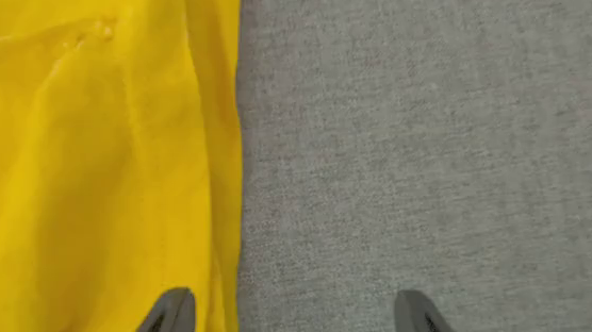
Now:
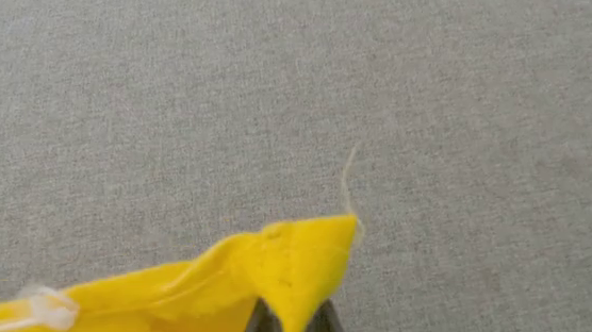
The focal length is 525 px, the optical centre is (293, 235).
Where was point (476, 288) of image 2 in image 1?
out of view
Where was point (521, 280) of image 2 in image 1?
out of view
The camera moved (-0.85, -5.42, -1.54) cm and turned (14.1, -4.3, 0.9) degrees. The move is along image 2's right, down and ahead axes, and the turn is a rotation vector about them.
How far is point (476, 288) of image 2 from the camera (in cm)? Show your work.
Match in image 1: out of view, so can't triangulate
Depth ≈ 17.7 cm
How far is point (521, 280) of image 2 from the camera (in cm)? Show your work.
Match in image 1: out of view, so can't triangulate
Depth ≈ 17.7 cm
